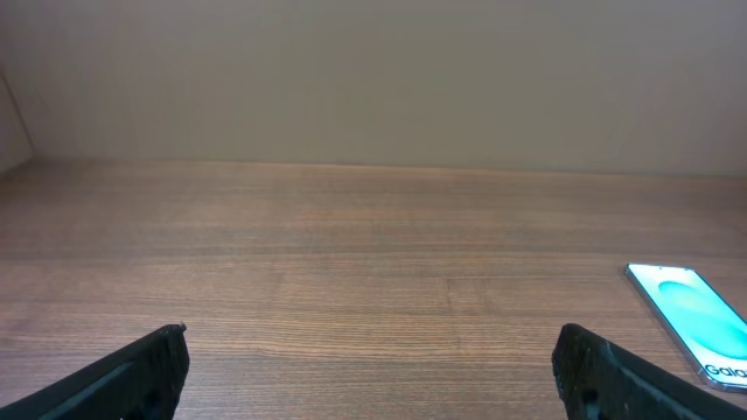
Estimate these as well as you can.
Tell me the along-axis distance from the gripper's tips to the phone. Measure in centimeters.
18.1 cm.

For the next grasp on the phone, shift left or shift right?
Right.

